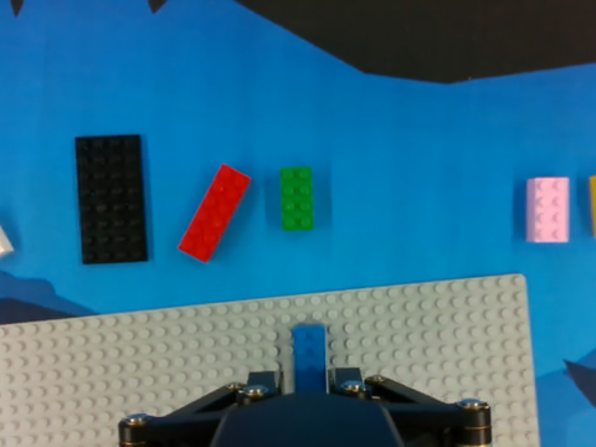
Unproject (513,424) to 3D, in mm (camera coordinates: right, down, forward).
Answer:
(110, 102, 284)

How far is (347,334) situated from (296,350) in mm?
29

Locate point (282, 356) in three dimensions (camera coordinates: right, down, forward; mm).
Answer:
(-8, 69, 287)

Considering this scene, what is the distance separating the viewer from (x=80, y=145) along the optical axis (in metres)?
0.285

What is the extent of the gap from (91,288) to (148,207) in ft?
0.166

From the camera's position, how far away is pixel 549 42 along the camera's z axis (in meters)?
0.286

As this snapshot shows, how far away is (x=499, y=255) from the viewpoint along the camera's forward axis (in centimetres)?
28.7

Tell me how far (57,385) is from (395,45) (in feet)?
0.803

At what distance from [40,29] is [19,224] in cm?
9.9

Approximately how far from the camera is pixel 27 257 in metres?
0.290

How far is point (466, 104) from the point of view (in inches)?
11.30

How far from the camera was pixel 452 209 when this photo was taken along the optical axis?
0.287m

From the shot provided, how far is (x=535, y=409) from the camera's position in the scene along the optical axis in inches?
11.24

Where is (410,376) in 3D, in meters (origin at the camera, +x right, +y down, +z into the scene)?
(0.058, 0.079, 0.287)

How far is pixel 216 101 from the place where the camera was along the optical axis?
0.947ft

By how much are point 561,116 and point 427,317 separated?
0.124 meters

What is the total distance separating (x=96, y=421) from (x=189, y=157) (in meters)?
0.144

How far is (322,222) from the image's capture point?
288mm
